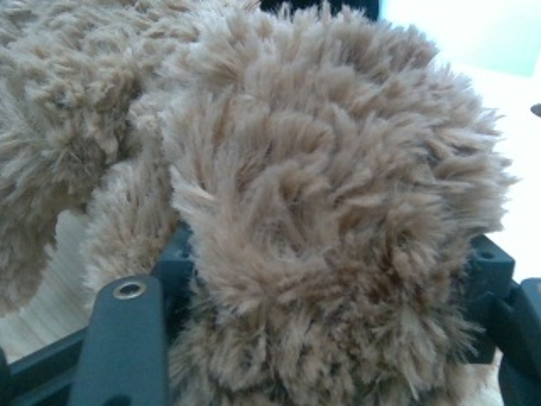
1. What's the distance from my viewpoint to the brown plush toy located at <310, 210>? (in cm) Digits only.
7.2
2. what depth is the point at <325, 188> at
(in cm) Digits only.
7.1
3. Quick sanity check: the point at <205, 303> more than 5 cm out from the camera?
Yes
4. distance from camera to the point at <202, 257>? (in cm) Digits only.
7.3
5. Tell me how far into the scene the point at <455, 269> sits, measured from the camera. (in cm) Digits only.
6.9
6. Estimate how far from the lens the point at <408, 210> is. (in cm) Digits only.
6.9
